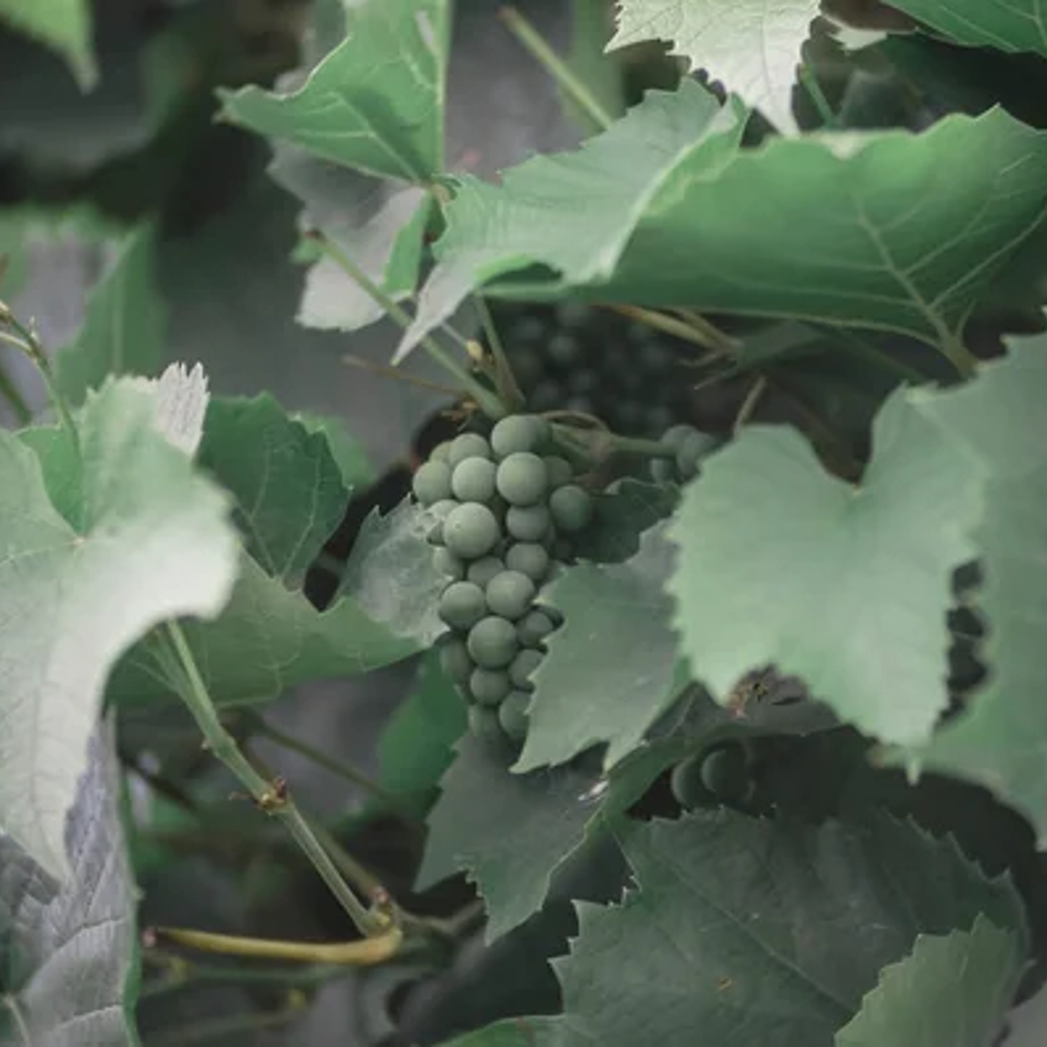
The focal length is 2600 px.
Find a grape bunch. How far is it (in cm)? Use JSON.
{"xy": [498, 561], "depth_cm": 72.3}
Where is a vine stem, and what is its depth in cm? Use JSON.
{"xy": [269, 793], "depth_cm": 72.4}
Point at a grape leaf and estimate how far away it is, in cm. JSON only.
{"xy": [866, 227], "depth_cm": 65.3}
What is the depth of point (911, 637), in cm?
58.6
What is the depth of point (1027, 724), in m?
0.591
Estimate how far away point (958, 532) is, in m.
0.590
